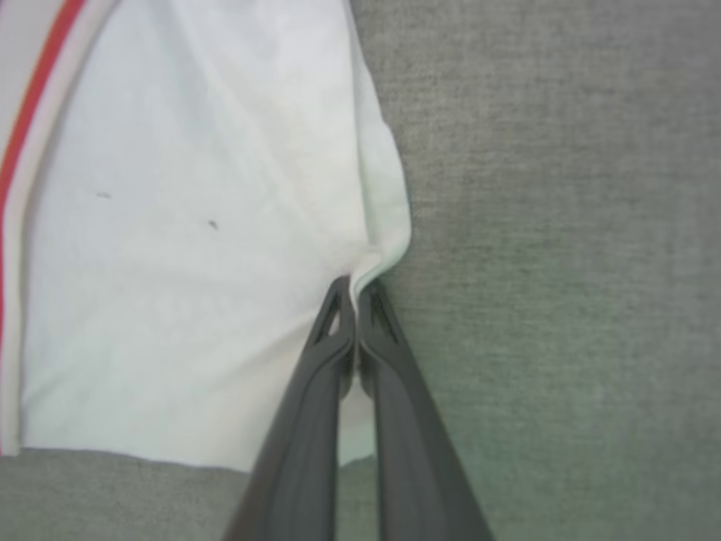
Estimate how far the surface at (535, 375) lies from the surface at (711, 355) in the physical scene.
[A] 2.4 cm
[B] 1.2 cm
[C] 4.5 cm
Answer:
C
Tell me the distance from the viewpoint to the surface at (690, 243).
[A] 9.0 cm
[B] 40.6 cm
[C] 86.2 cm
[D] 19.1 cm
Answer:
A
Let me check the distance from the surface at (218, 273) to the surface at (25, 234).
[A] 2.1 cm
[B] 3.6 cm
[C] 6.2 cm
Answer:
C
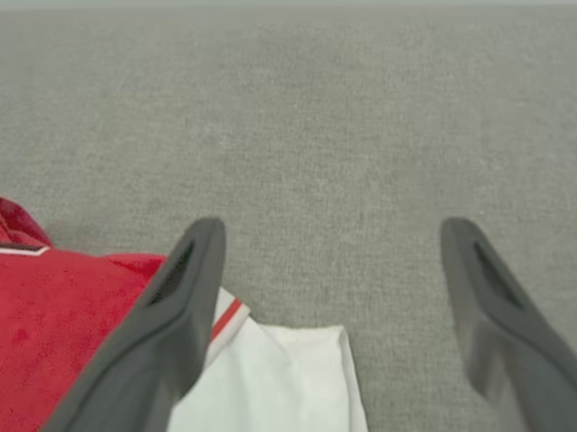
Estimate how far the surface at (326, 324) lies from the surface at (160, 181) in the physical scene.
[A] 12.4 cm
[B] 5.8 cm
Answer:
A
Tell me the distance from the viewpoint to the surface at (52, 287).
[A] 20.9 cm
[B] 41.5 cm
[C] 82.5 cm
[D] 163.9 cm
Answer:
A
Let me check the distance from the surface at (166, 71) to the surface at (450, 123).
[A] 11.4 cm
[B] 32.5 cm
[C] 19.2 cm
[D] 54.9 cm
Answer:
C
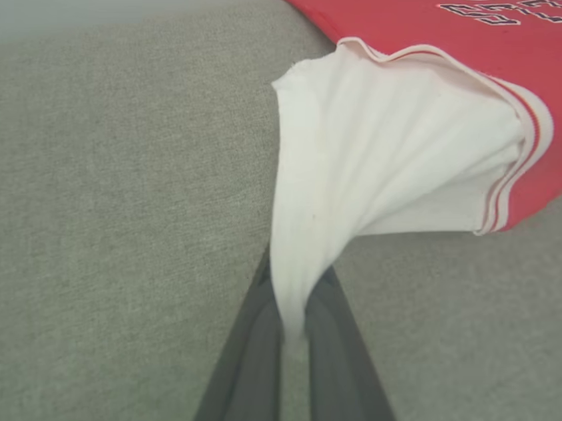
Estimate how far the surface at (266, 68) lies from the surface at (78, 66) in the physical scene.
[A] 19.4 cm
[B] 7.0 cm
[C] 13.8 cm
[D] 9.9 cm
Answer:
C
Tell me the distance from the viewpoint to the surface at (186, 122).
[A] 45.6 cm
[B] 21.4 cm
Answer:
B
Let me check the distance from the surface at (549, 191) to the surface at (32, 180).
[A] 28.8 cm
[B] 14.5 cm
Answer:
A
